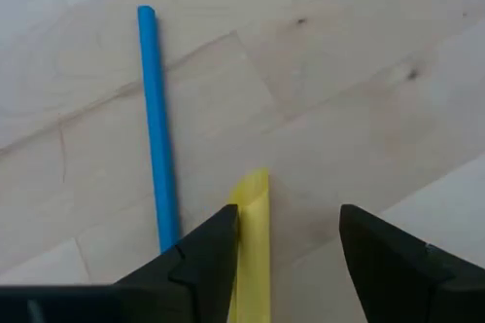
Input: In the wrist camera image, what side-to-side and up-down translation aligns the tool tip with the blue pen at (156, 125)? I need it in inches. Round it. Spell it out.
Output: Left: two inches, up: one inch
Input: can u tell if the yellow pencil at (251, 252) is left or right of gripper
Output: Left
